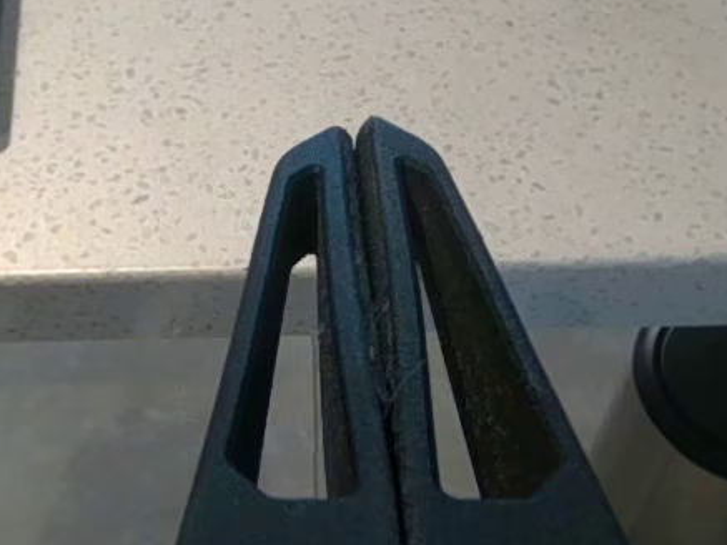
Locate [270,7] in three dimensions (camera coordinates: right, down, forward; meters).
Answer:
(-0.035, -0.098, 0.384)

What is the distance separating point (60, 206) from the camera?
1.074 feet

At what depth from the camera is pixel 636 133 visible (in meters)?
0.35

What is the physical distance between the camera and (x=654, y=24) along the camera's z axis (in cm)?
38.1

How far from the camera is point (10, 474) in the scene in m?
1.09

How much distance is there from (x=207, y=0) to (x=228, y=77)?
1.67 inches

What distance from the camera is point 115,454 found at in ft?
3.62

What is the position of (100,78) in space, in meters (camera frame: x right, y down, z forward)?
(-0.092, -0.068, 0.362)

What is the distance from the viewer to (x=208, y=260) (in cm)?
31.4

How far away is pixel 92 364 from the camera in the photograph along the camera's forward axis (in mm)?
1174

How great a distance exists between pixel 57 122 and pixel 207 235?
0.241 feet

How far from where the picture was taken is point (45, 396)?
1.14m

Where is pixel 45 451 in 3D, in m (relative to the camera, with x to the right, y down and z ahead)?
(-0.335, 0.187, 1.104)

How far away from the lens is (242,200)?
330mm
